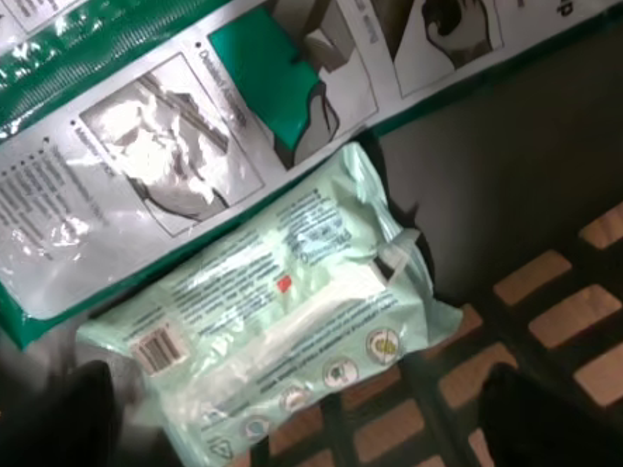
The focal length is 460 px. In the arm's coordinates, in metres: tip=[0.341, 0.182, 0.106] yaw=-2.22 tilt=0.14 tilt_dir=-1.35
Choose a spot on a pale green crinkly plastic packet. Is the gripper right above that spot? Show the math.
Pale green crinkly plastic packet: pixel (279, 322)
Going straight down, the gripper lands at: (273, 253)
Error right in the image ≈ 0.002 m
Error up in the image ≈ -0.025 m
Image right, in the arm's axes = (cos(yaw), sin(yaw)) = (cos(-2.22), sin(-2.22)) = (-0.605, -0.797)
Image up, in the arm's axes = (-sin(yaw), cos(yaw)) = (0.797, -0.605)
Move = error right × image right + error up × image up = 0.002 × (-0.605, -0.797) + (-0.025) × (0.797, -0.605) = (-0.021, 0.014) m
Target = tip + move = (0.341, 0.182) + (-0.021, 0.014) = (0.320, 0.196) m
Length of the move = √((-0.021)² + 0.014²) = 0.025 m
Lined up (within 0.02 m)? 0.025 ≥ 0.02, so no
